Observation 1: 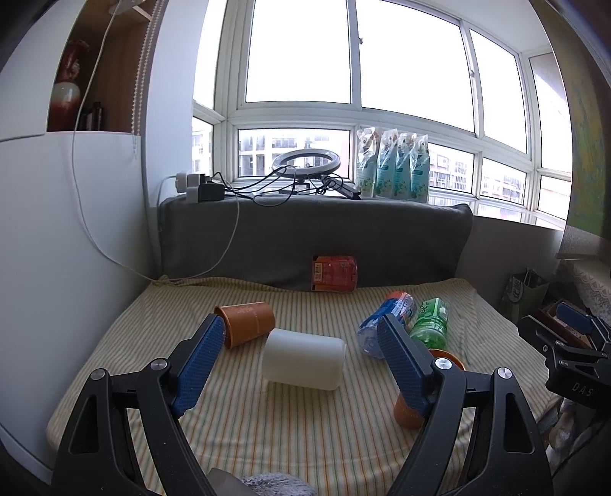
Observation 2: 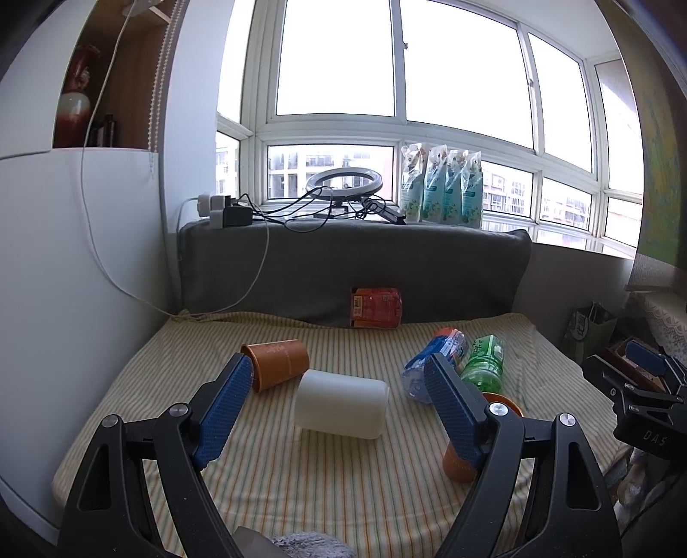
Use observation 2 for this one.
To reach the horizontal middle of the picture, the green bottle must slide left.
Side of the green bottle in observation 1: right.
